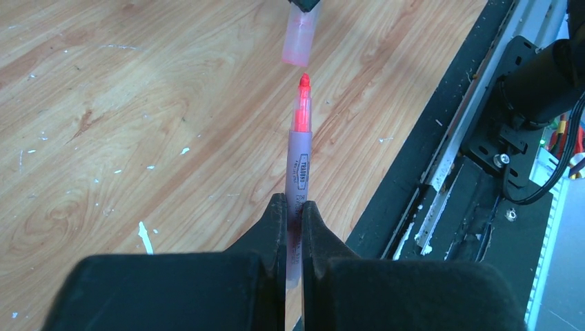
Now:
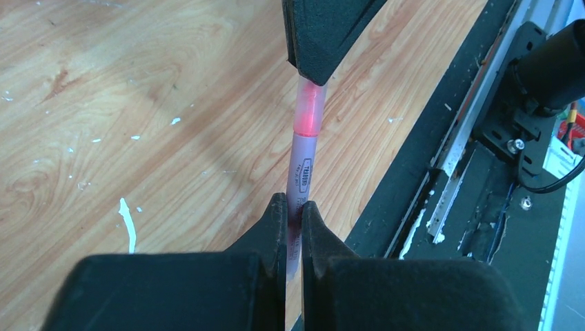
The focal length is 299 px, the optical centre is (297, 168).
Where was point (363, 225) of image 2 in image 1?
[356, 238]
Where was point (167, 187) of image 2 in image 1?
[179, 210]
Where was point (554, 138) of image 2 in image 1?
[542, 149]
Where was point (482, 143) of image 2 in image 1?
[470, 158]
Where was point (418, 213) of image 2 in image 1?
[407, 226]
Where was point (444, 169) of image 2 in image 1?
[432, 185]
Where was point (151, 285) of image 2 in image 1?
on the gripper
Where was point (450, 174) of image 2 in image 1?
[438, 189]
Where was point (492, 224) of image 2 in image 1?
[477, 235]
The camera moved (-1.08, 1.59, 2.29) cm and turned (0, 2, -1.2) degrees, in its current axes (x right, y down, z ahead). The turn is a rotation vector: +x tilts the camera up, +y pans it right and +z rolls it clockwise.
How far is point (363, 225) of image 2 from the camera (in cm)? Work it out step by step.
In image 1: (356, 238)
Lens distortion: small
With the camera's turn undone = (356, 238) rotated by (0, -2, 1.2) degrees = (344, 239)
Shift in x = 344 − 363 = -19 px
Pixels from centre = 344 − 297 = 47 px
Depth = (focal length × move right − pixels from centre × move ahead) ÷ shift = (299 × (-1.08) − 47 × 2.29) ÷ (-19) = (-322.92 − 107.63) ÷ (-19) = -430.55 ÷ (-19) = 22.7 cm
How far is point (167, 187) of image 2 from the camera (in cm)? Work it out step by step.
In image 1: (179, 210)
Lens distortion: small
With the camera's turn undone = (179, 210) rotated by (0, -2, 1.2) degrees = (166, 208)
Shift in y = 208 − 187 = 21 px
Pixels from centre = 208 − 168 = 40 px
Depth = (focal length × move down − pixels from centre × move ahead) ÷ shift = (299 × 1.59 − 40 × 2.29) ÷ 21 = (475.41 − 91.6) ÷ 21 = 383.81 ÷ 21 = 18.3 cm
